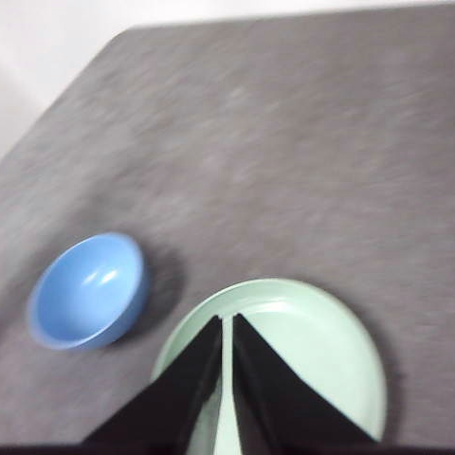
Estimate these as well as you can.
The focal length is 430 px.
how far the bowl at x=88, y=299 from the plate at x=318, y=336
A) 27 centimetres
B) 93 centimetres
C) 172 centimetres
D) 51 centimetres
A
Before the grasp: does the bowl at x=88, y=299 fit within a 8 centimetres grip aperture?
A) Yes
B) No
B
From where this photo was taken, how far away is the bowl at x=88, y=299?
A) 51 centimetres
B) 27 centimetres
A
